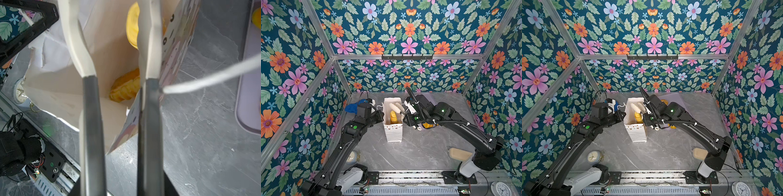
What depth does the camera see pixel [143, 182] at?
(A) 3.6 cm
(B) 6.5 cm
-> B
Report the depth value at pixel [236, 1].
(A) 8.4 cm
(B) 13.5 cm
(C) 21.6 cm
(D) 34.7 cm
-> D
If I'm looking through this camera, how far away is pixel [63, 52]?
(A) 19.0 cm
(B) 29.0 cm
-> A
